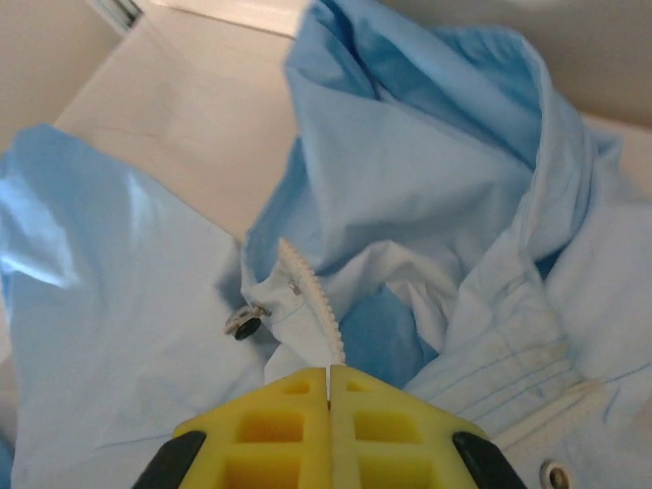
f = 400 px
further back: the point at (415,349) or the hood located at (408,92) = hood located at (408,92)
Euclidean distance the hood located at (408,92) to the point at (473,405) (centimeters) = 18.4
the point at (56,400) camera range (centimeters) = 31.3
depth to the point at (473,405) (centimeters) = 15.5
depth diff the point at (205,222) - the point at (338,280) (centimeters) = 12.8
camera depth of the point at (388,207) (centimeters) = 21.3
